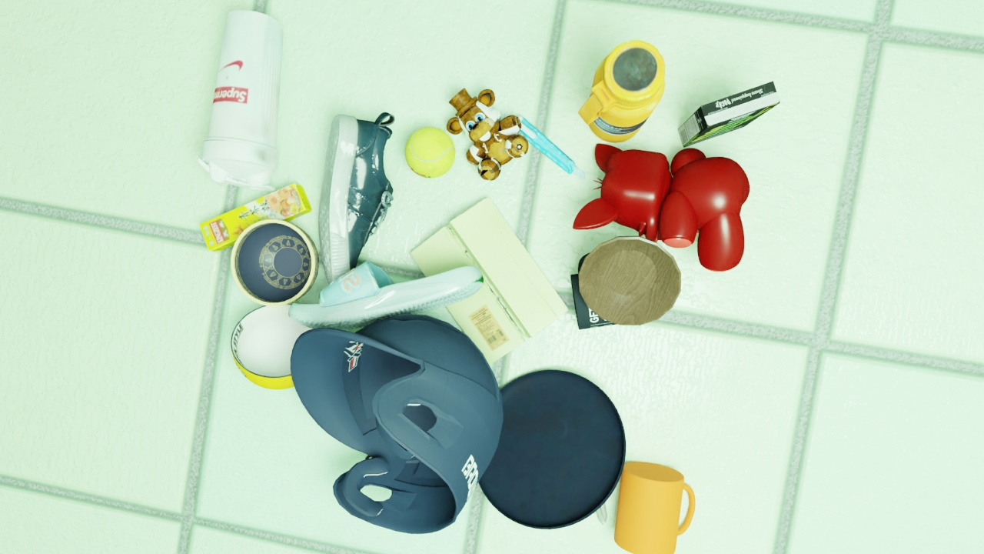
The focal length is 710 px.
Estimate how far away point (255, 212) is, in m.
0.942
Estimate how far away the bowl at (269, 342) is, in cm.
93.1
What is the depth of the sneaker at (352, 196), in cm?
91.6
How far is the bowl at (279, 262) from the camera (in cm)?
93.8
